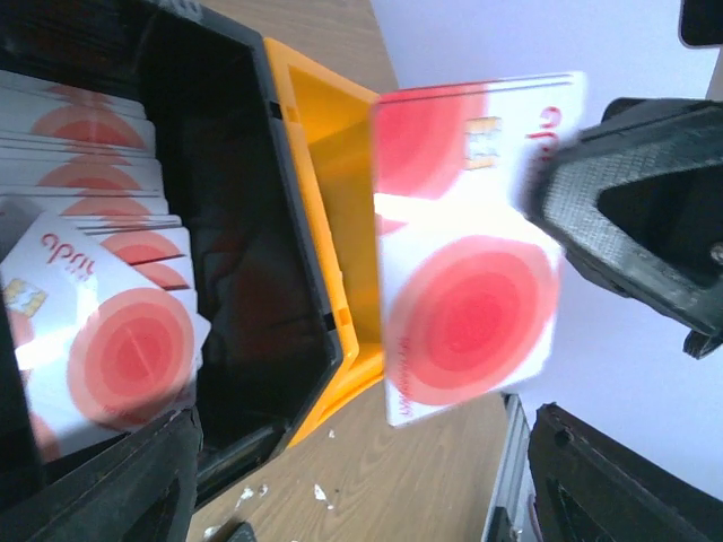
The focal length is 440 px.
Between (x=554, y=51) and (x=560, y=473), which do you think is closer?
(x=560, y=473)

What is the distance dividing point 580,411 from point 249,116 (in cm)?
65.0

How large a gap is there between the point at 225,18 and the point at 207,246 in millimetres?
92

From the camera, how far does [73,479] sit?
0.208 feet

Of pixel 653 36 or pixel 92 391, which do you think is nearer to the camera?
pixel 92 391

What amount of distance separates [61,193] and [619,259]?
0.18 meters

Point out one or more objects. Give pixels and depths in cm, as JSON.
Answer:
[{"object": "red-and-white cards", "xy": [102, 294], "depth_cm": 15.9}]

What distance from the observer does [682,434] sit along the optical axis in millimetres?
592

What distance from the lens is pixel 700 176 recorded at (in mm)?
129

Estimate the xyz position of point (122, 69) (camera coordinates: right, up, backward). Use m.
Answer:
(-0.095, 0.083, -0.176)

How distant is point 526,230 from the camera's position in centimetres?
11.2

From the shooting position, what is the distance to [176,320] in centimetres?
18.7

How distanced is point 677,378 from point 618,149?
1.984 ft

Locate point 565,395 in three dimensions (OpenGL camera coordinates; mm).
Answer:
(302, -176, -647)

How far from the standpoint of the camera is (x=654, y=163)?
108mm

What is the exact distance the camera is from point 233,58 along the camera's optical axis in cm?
18.0

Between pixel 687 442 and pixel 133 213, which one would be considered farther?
pixel 687 442

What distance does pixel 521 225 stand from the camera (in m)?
0.11
